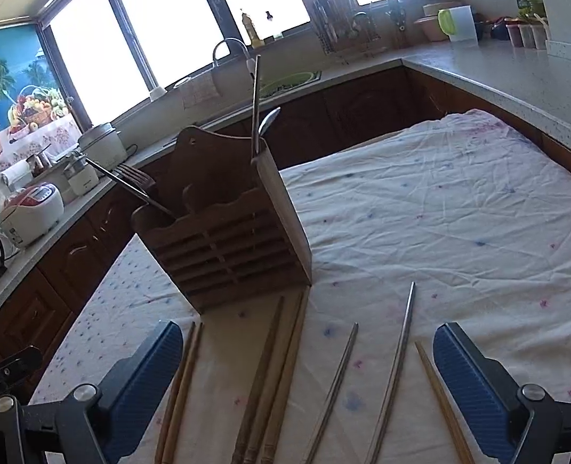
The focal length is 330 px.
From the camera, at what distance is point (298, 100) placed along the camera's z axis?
1.268 m

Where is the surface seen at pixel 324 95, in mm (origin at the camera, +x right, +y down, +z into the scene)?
(155, -552, 1245)

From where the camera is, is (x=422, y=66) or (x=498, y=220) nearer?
(x=498, y=220)

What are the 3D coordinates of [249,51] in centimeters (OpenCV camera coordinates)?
(-21.3, -101.3, 164.5)

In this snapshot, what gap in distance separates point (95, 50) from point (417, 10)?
2.156 m

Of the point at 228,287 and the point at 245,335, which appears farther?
the point at 228,287

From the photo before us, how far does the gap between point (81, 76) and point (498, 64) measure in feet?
8.568

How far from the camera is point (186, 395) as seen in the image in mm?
267

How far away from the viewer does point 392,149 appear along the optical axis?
1.683 ft

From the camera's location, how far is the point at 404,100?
3.938 ft

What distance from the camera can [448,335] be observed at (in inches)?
3.68

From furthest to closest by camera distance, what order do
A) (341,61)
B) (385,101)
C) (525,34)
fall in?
(341,61) > (385,101) > (525,34)

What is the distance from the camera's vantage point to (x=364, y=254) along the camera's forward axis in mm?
334

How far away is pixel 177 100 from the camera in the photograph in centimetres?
184.9

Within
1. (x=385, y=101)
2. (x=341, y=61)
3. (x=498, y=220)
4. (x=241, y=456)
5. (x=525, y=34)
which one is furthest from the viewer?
(x=341, y=61)

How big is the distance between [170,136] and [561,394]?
1.918 metres

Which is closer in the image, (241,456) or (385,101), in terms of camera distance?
(241,456)

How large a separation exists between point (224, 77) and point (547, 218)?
1827mm

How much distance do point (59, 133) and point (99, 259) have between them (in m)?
1.306

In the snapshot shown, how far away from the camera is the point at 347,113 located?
127.2cm

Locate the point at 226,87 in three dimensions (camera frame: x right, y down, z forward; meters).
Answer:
(-0.348, -0.836, 1.756)

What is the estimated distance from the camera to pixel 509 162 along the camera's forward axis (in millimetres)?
353

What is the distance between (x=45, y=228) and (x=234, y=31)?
1534 millimetres
